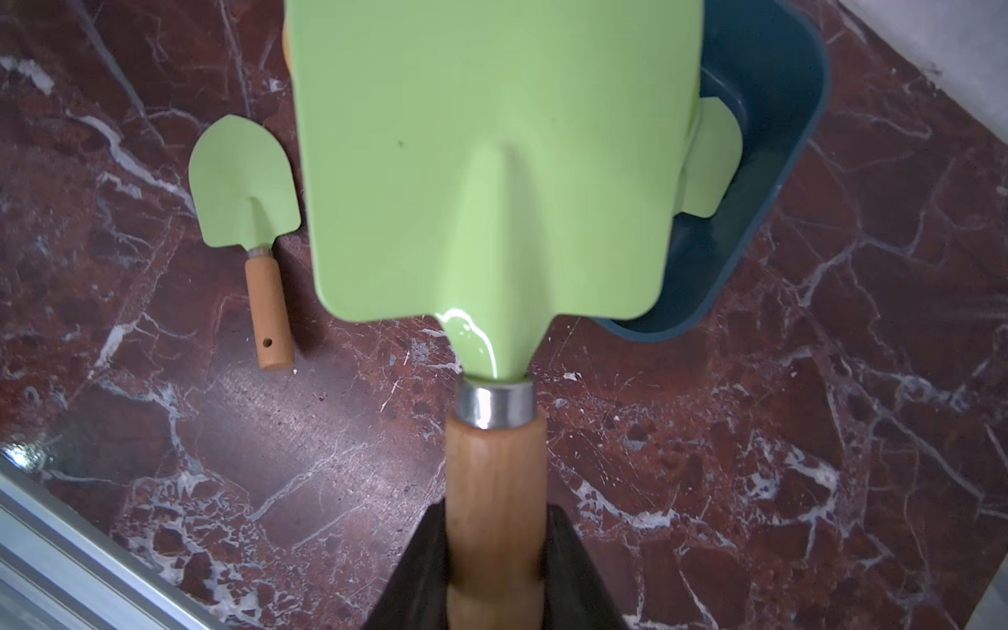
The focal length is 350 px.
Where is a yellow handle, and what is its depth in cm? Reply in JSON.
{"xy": [271, 326], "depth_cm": 25.5}
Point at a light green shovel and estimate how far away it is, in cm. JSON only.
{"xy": [512, 136], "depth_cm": 6.9}
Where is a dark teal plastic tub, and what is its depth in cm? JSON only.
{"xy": [764, 62], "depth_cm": 27.4}
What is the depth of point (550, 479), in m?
0.295
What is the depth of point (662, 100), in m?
0.069
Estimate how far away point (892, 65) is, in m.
0.319
